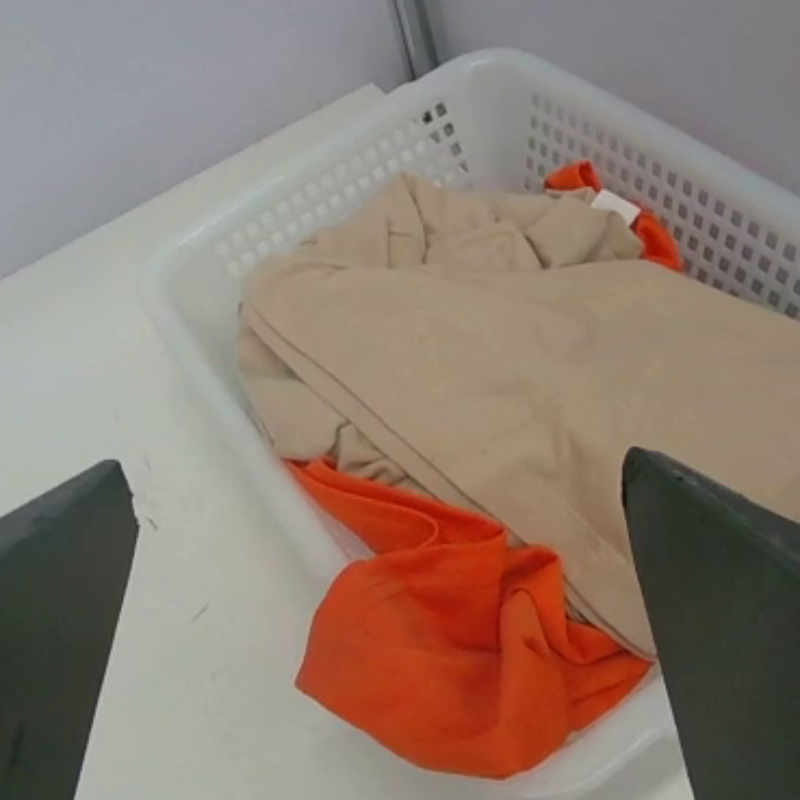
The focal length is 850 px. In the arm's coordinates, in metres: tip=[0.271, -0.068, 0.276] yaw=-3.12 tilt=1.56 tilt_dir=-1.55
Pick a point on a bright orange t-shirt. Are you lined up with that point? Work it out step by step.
Bright orange t-shirt: pixel (449, 636)
Spot straight below the gripper: (501, 722)
Gap right in the image ≈ -0.019 m
Gap up in the image ≈ 0.040 m
Image right, in the arm's axes = (cos(yaw), sin(yaw)) = (cos(-3.12), sin(-3.12)) = (-1.000, -0.022)
Image up, in the arm's axes = (-sin(yaw), cos(yaw)) = (0.022, -1.000)
Move = gap right × image right + gap up × image up = -0.019 × (-1.000, -0.022) + 0.040 × (0.022, -1.000) = (0.020, -0.040) m
Target = tip + move = (0.271, -0.068) + (0.020, -0.040) = (0.291, -0.108) m
Length of the move = √(0.020² + (-0.040)²) = 0.045 m
Lined up (within 0.02 m)? 0.045 ≥ 0.02, so no
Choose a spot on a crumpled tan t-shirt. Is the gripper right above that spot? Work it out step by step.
Crumpled tan t-shirt: pixel (601, 376)
Spot straight below the gripper: (501, 722)
Gap right in the image ≈ 0.052 m
Gap up in the image ≈ 0.141 m
Image right, in the arm's axes = (cos(yaw), sin(yaw)) = (cos(-3.12), sin(-3.12)) = (-1.000, -0.022)
Image up, in the arm's axes = (-sin(yaw), cos(yaw)) = (0.022, -1.000)
Move = gap right × image right + gap up × image up = 0.052 × (-1.000, -0.022) + 0.141 × (0.022, -1.000) = (-0.049, -0.142) m
Target = tip + move = (0.271, -0.068) + (-0.049, -0.142) = (0.222, -0.210) m
Length of the move = √((-0.049)² + (-0.142)²) = 0.150 m
Lined up (within 0.02 m)? 0.150 ≥ 0.02, so no
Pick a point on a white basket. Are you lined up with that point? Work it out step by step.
White basket: pixel (731, 224)
Spot straight below the gripper: (501, 722)
Gap right in the image ≈ 0.126 m
Gap up in the image ≈ 0.226 m
Image right, in the arm's axes = (cos(yaw), sin(yaw)) = (cos(-3.12), sin(-3.12)) = (-1.000, -0.022)
Image up, in the arm's axes = (-sin(yaw), cos(yaw)) = (0.022, -1.000)
Move = gap right × image right + gap up × image up = 0.126 × (-1.000, -0.022) + 0.226 × (0.022, -1.000) = (-0.121, -0.229) m
Target = tip + move = (0.271, -0.068) + (-0.121, -0.229) = (0.150, -0.297) m
Length of the move = √((-0.121)² + (-0.229)²) = 0.259 m
Lined up (within 0.02 m)? 0.259 ≥ 0.02, so no
